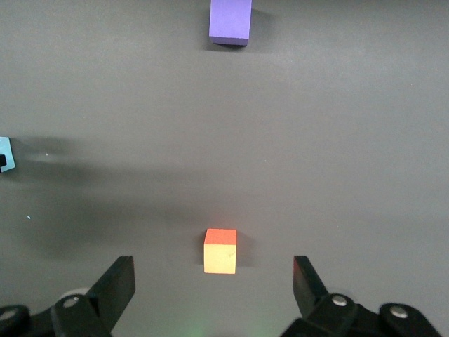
(1) I'm curious how wide the orange block at (220, 241) is. Reply in plain English.
Solution: 6 centimetres or so.
(2) Depth to the purple block at (229, 14), please. Reply in plain English.
Solution: The camera is 40 centimetres from the purple block at (229, 14).
(3) Check the length of the orange block at (220, 241). Reply in plain English.
Solution: I'd say 8 centimetres.
